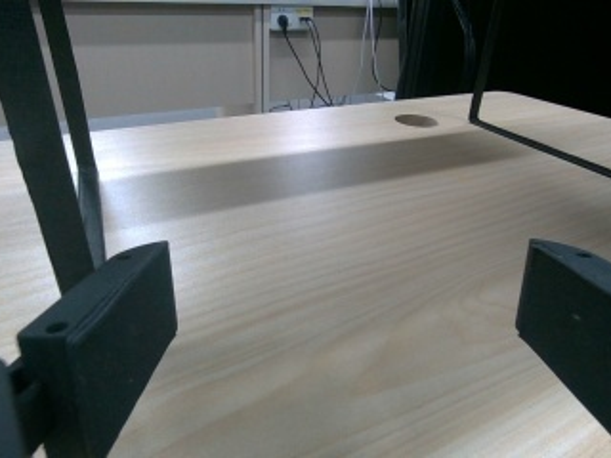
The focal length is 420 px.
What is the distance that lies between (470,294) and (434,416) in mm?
91

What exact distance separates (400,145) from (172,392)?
0.359 m

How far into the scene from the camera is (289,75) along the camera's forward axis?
1460mm

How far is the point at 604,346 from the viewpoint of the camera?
0.233 ft

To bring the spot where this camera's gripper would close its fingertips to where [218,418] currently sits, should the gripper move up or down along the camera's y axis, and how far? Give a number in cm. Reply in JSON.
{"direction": "down", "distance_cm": 6.6}

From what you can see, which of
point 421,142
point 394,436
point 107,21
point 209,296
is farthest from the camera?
point 107,21

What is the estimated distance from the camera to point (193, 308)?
0.705 feet

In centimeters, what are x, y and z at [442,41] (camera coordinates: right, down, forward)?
(46.7, -64.3, 140.5)

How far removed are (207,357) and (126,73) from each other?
1.226 m

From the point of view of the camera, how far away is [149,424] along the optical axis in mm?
156

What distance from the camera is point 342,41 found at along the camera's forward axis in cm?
149.1

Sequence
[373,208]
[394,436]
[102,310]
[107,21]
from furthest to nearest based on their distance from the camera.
[107,21] > [373,208] > [394,436] > [102,310]

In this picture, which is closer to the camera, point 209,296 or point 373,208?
point 209,296

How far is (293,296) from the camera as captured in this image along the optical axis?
8.95 inches

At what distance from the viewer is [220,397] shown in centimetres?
16.8

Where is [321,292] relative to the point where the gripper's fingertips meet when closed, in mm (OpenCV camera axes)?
(-3, 28, 117)

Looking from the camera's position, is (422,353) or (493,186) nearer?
(422,353)

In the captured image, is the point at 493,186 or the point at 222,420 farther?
the point at 493,186

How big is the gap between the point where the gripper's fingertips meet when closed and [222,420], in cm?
9.1

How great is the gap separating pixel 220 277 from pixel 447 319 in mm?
127

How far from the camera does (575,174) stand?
1.336ft

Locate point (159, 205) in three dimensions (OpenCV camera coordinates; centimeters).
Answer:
(-10.9, -1.8, 31.0)

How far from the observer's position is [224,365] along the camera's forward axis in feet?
0.602

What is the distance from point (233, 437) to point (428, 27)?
4.978ft

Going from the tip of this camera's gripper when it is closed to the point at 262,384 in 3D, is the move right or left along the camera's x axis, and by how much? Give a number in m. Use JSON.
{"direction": "left", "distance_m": 0.030}

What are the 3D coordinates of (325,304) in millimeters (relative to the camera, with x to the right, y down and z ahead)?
(11, 40, 222)

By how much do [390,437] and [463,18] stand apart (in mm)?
1400
